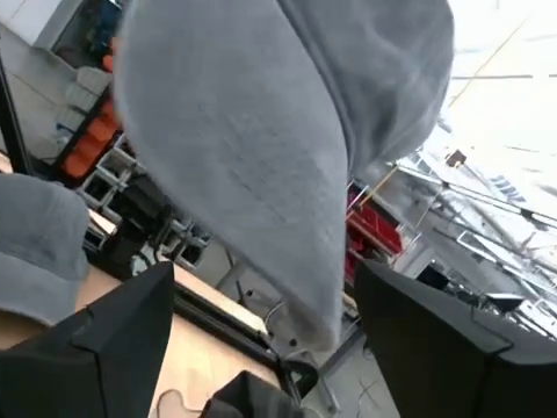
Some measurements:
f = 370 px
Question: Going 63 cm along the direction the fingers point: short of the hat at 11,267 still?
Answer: nope

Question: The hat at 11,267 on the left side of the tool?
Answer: yep

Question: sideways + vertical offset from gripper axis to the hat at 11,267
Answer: left 24.3 cm and down 14.2 cm

